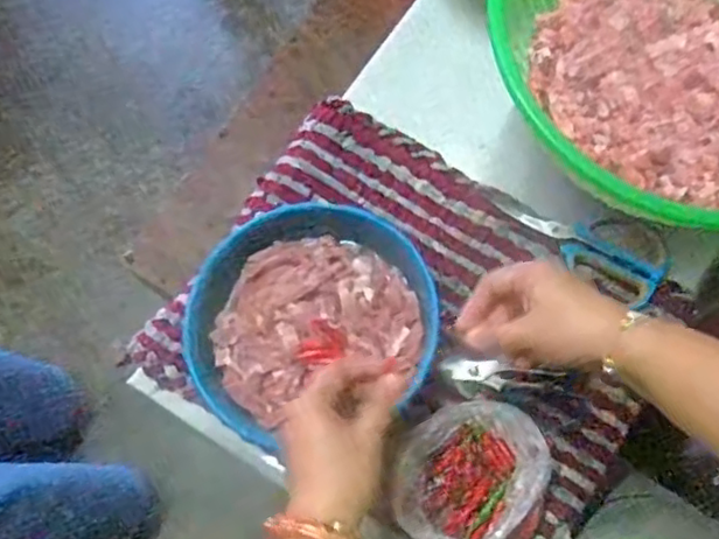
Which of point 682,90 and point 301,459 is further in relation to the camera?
point 682,90

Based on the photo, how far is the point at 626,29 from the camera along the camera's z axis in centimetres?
64.3

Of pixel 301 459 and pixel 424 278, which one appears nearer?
pixel 301 459

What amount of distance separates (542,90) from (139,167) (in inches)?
55.16

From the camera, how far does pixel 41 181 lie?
69.96 inches

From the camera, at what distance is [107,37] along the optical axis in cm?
220.8

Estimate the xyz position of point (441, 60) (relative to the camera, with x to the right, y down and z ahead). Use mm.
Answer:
(93, -222, 784)

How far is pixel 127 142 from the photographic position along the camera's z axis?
1.848 meters

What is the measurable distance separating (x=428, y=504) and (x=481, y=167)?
0.352 meters

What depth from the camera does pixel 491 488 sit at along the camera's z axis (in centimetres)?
60.4

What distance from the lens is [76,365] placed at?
171.2 cm

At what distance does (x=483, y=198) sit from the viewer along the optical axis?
70.3 centimetres

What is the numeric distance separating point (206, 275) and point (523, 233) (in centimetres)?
30.0

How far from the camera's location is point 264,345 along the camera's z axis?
648 mm

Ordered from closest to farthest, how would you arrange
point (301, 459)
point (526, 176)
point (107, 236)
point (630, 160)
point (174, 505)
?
point (301, 459) < point (630, 160) < point (526, 176) < point (174, 505) < point (107, 236)

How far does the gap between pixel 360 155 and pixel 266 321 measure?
7.99 inches

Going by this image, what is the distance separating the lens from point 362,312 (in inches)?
25.15

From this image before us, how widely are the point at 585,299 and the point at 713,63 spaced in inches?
12.09

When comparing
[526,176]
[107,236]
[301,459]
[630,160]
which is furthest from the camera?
[107,236]

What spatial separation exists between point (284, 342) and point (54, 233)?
4.192 ft

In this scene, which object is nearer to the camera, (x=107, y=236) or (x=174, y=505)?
(x=174, y=505)

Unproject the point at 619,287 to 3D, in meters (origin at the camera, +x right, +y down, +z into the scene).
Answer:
(0.252, 0.019, 0.659)

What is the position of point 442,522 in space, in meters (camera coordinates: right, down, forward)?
(0.075, 0.226, 0.608)
